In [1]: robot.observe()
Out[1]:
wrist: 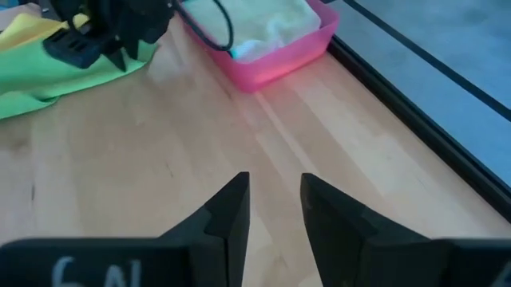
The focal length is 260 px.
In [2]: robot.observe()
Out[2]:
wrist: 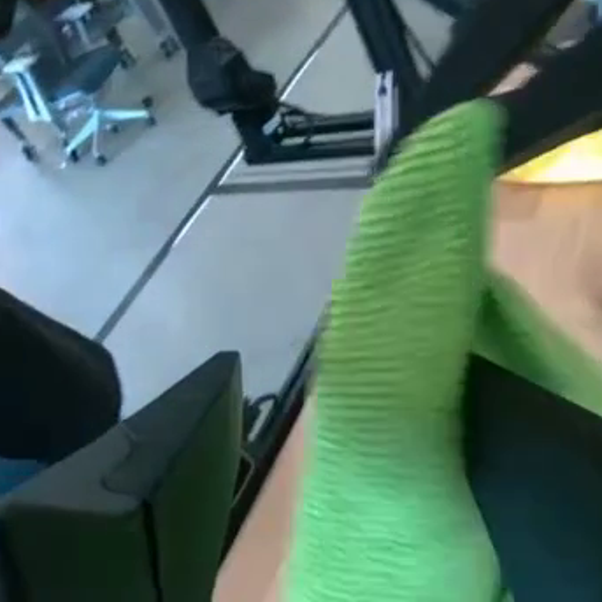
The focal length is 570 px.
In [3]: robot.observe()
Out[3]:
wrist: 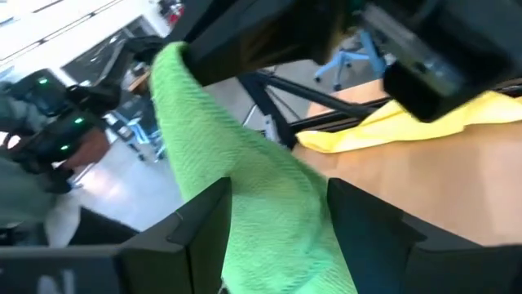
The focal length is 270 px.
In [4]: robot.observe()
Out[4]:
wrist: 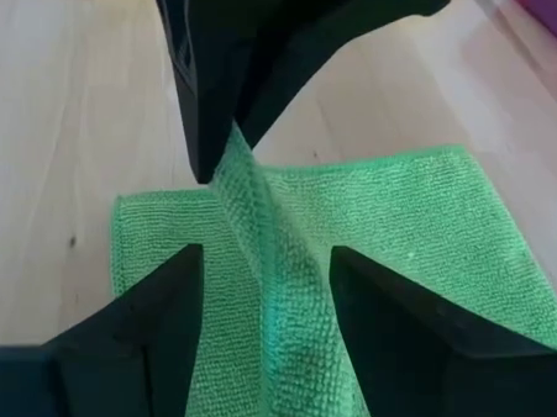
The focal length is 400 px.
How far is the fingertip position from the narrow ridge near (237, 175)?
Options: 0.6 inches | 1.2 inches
1.2 inches

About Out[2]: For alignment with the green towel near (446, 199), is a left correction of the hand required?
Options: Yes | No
No

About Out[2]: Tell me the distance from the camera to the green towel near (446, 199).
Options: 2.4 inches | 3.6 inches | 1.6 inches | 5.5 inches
3.6 inches

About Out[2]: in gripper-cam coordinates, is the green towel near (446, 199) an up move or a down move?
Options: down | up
up

